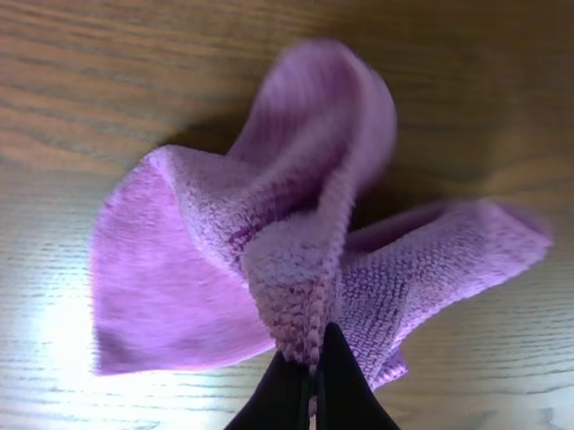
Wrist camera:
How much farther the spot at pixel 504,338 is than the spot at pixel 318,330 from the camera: two hundred twenty-six millimetres.
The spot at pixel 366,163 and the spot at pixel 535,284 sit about one hundred eighty-two millimetres from each other.
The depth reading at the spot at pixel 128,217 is two hundred forty-eight millimetres.
